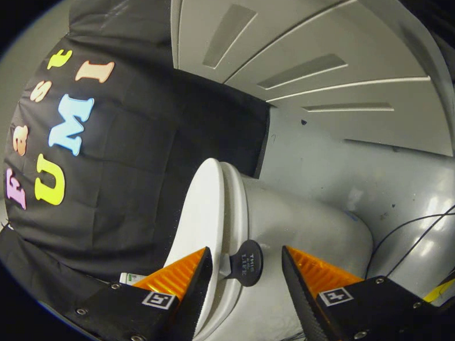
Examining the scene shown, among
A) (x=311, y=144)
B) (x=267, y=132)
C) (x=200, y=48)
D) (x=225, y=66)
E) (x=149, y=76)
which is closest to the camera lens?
(x=200, y=48)

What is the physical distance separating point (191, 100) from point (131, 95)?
383 mm

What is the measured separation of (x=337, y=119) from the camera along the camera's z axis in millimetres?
353

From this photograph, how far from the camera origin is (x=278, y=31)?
14.5 cm

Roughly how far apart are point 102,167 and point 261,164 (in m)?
0.958

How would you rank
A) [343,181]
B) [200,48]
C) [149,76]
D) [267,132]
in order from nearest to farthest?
1. [200,48]
2. [343,181]
3. [149,76]
4. [267,132]

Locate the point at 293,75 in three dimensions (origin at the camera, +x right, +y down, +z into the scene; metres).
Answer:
(0.097, -0.167, 0.243)

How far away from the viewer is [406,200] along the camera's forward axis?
0.340 m

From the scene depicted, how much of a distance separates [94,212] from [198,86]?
1.076m

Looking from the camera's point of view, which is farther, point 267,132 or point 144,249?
point 267,132

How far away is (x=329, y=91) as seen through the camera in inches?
9.39

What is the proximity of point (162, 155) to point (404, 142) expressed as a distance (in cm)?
106.5

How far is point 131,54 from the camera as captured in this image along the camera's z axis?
87.6 cm

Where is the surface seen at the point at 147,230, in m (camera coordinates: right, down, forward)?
(-0.478, 0.405, 1.000)

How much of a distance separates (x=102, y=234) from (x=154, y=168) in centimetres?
58.0

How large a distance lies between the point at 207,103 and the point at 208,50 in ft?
2.977

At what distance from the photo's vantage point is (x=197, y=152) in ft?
3.617

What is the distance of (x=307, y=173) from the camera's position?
77.4 centimetres

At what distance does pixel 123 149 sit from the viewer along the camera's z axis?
37.39 inches

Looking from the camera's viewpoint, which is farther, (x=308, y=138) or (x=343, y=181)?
(x=308, y=138)

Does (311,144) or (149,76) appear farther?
(149,76)

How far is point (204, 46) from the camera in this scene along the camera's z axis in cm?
22.8

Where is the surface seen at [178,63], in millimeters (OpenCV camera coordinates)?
(-110, -259, 333)
